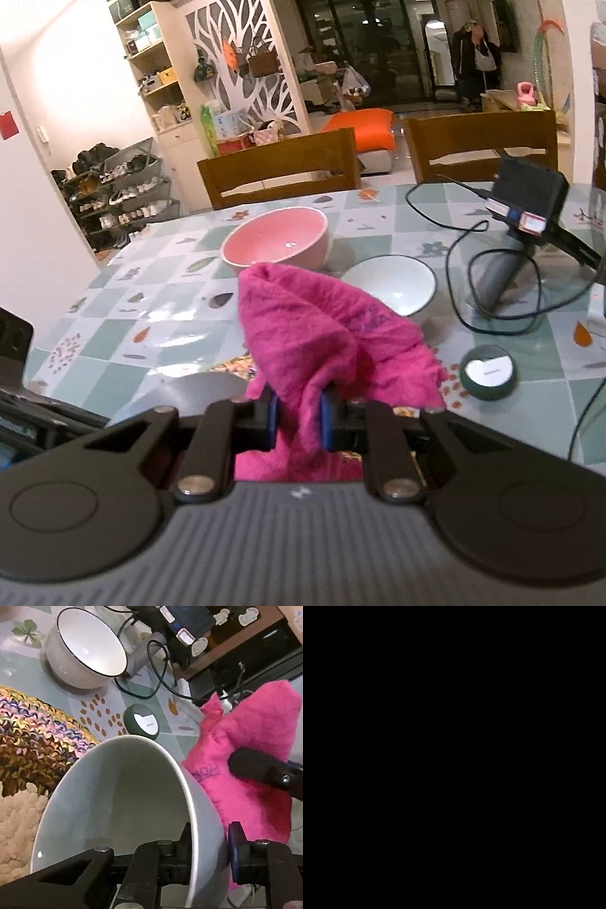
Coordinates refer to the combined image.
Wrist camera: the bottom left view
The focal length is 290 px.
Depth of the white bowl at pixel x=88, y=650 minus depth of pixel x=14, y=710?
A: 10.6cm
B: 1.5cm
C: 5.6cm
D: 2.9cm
A
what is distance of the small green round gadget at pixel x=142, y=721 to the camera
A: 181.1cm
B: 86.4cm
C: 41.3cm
C
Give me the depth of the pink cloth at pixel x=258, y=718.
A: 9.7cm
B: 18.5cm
B
